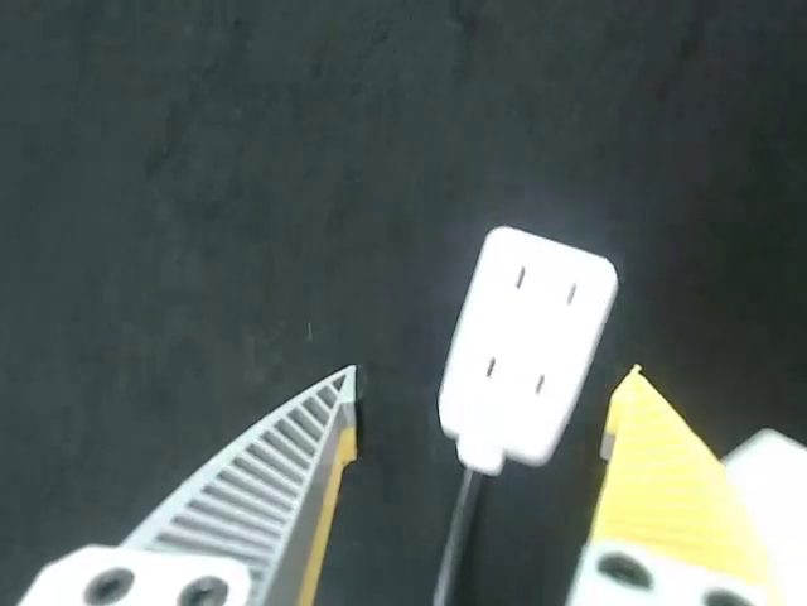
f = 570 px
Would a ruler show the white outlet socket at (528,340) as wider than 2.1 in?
no
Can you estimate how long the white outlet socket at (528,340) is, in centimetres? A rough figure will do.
6 cm
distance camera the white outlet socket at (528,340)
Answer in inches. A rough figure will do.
5 in
